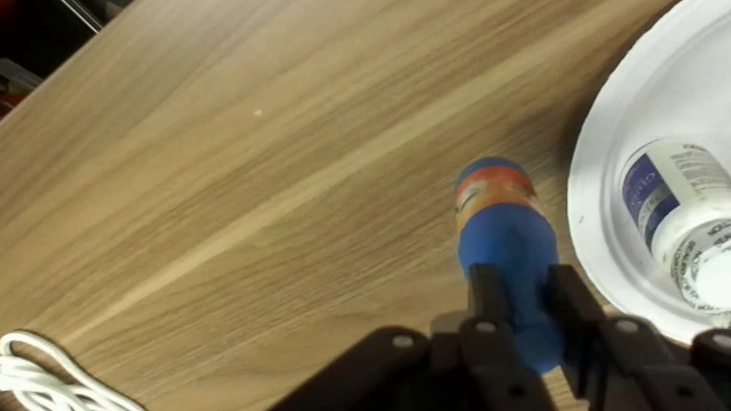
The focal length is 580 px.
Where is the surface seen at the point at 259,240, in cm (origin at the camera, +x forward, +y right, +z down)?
(35.5, -6.3, 2.2)

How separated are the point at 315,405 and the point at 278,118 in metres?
0.228

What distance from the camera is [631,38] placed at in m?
0.256

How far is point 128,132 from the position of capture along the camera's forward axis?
1.086 ft

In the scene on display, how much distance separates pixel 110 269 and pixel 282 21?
0.208m

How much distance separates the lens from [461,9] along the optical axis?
0.864 feet

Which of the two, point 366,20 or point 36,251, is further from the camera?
point 36,251

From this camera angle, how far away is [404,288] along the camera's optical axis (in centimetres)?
35.5

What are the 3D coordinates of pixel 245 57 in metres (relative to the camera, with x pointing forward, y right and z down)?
(0.296, -0.059, -0.073)

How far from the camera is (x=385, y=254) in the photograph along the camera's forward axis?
1.128 feet

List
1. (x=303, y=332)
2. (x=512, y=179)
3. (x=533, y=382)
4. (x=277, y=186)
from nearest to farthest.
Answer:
(x=533, y=382) → (x=512, y=179) → (x=277, y=186) → (x=303, y=332)

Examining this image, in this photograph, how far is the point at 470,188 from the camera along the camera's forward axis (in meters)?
0.215

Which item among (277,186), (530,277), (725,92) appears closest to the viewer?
(530,277)

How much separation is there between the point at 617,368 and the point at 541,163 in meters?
0.199

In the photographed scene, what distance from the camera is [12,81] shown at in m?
1.361

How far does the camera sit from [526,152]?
29.4 cm

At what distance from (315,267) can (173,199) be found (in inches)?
3.59

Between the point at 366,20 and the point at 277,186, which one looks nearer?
the point at 366,20

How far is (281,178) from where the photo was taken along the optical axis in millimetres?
329

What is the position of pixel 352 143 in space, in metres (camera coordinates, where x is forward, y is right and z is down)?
(0.310, -0.007, -0.033)

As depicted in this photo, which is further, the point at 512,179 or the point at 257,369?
the point at 257,369

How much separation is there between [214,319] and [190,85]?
165mm

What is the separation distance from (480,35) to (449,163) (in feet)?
0.223
